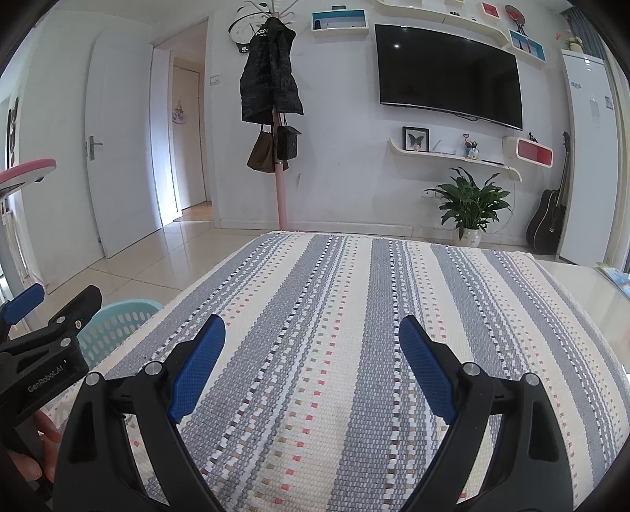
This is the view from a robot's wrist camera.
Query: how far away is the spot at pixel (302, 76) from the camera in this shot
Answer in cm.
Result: about 133 cm
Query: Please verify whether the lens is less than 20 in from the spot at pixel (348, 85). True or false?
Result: false
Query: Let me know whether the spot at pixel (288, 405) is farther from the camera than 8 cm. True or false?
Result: true
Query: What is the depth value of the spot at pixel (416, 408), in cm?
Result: about 16 cm
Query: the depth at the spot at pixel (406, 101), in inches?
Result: about 48 in
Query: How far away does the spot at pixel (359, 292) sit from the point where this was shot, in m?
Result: about 0.33 m
